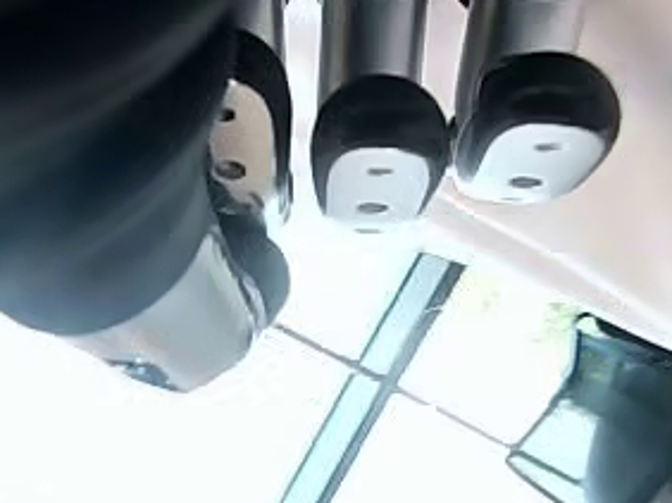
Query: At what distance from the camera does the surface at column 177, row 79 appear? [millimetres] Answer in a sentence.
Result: It's roughly 65mm from the lens.
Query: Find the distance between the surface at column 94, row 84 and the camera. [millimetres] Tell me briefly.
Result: Close to 55mm.
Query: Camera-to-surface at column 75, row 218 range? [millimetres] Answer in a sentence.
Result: It's about 64mm away.
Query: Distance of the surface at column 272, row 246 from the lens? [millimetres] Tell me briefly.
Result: Depth: 128mm.
